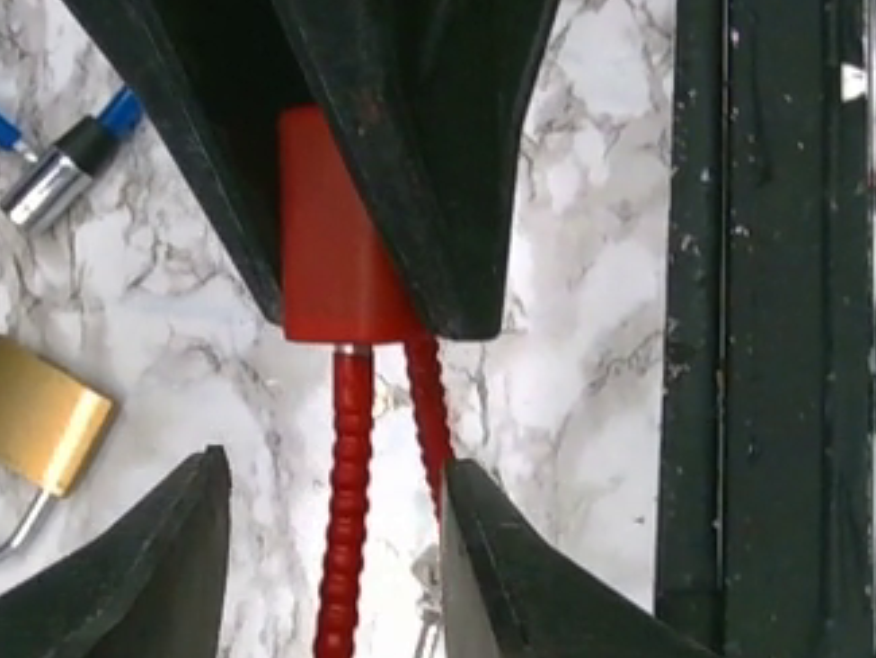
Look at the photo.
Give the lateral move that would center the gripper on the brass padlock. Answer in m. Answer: 0.150 left
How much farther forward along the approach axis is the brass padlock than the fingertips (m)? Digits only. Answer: 0.202
